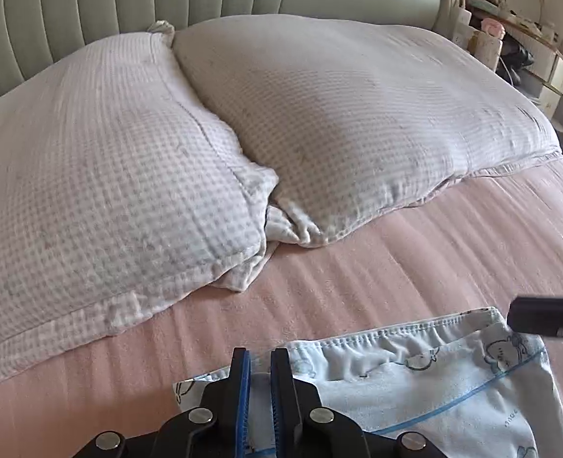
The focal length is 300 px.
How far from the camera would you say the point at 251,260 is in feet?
0.555

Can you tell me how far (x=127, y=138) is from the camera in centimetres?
16.5

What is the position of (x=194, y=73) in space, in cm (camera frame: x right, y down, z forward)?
(-8.6, -16.8, 28.0)

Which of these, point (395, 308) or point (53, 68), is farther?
point (53, 68)

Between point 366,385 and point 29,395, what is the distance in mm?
191

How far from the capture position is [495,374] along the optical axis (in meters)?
0.136

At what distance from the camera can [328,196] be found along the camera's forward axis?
0.631 ft

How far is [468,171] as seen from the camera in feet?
0.846

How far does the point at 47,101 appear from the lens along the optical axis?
8.00 inches

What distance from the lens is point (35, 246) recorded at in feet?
0.401

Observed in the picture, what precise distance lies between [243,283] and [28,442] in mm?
163

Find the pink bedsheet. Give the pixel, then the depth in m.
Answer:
(410, 258), 0.195 m

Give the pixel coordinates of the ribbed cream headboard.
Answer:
(166, 4)

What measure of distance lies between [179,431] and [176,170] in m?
0.134

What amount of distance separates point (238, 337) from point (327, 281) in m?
0.063

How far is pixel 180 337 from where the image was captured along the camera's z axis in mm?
145

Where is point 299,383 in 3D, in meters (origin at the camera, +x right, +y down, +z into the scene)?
(0.007, 0.052, 0.092)

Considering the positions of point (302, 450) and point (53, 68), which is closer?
point (302, 450)
